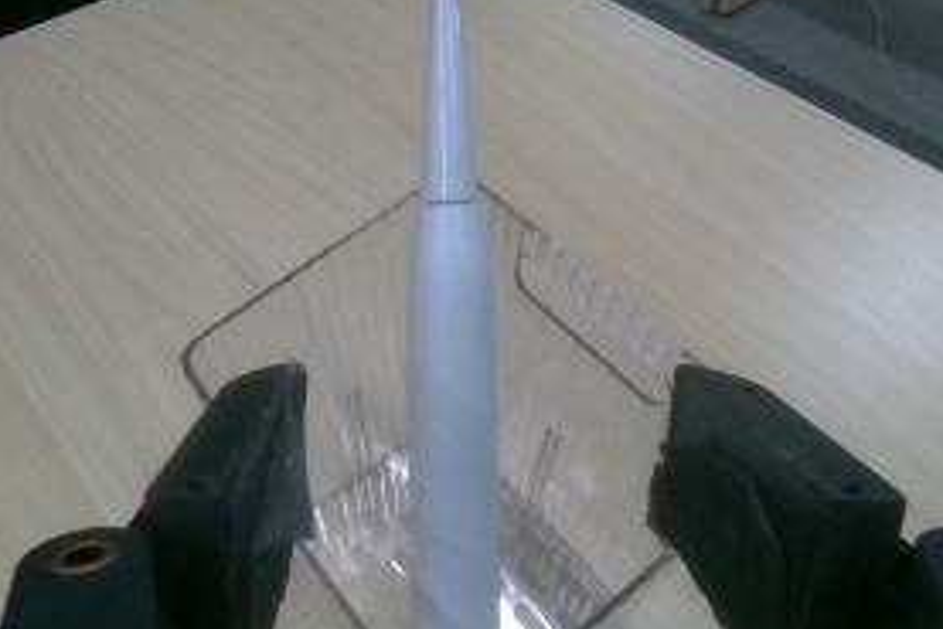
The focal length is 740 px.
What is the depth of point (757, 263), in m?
0.334
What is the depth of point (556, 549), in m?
0.257
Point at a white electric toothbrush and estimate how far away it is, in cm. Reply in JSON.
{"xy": [451, 273], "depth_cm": 18.2}
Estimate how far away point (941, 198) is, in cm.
35.7
